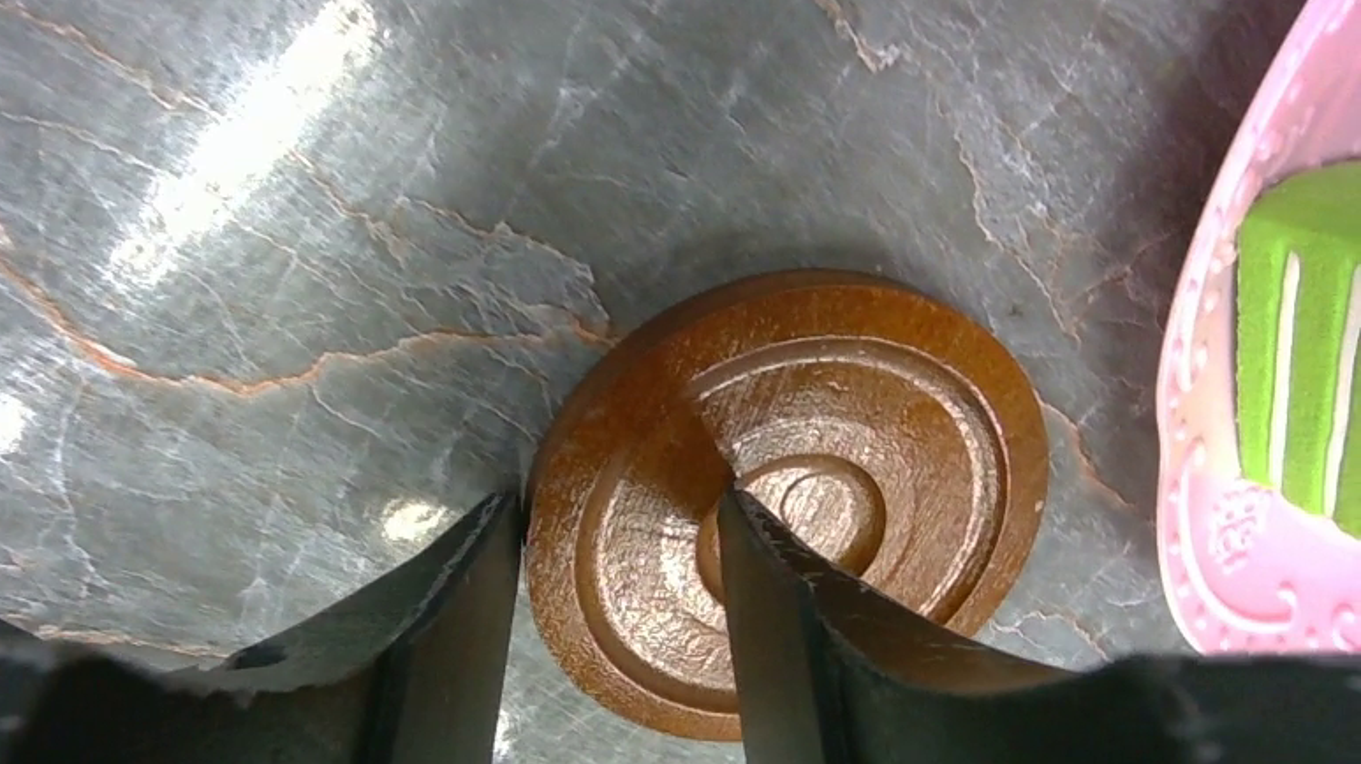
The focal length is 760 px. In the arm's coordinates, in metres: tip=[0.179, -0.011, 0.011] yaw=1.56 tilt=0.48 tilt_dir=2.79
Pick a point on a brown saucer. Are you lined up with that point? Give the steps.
Brown saucer: pixel (854, 432)
Spot straight below the gripper: (617, 508)
Gap right in the picture ≈ 0.045 m
Gap up in the picture ≈ 0.015 m
Picture right, in the arm's axes = (cos(yaw), sin(yaw)) = (cos(1.56), sin(1.56)) = (0.011, 1.000)
Picture up, in the arm's axes = (-sin(yaw), cos(yaw)) = (-1.000, 0.011)
Move = gap right × picture right + gap up × picture up = 0.045 × (0.011, 1.000) + 0.015 × (-1.000, 0.011) = (-0.015, 0.045) m
Target = tip + move = (0.179, -0.011) + (-0.015, 0.045) = (0.164, 0.034) m
Distance to move = √((-0.015)² + 0.045²) = 0.047 m
Lined up (within 0.02 m)? 0.047 ≥ 0.02, so no
